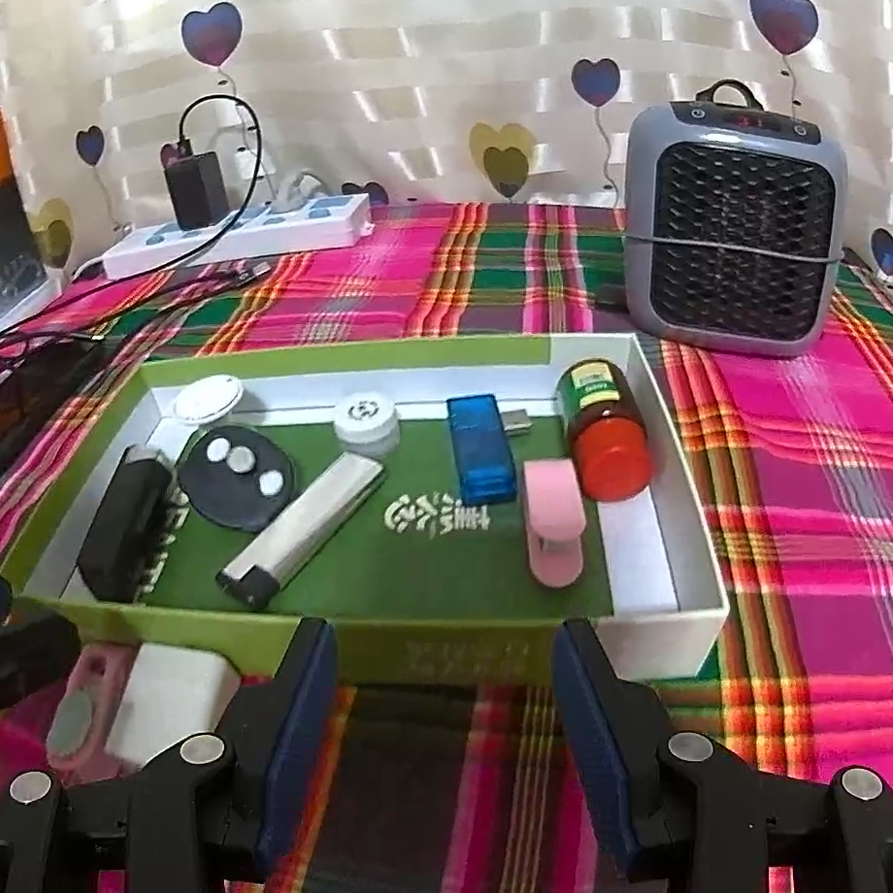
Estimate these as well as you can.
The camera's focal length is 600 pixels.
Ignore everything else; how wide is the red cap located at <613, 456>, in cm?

2.7 cm.

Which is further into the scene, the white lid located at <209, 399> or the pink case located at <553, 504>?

The white lid.

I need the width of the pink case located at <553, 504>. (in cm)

1.9 cm.

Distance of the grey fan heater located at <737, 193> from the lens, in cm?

23.7 cm.

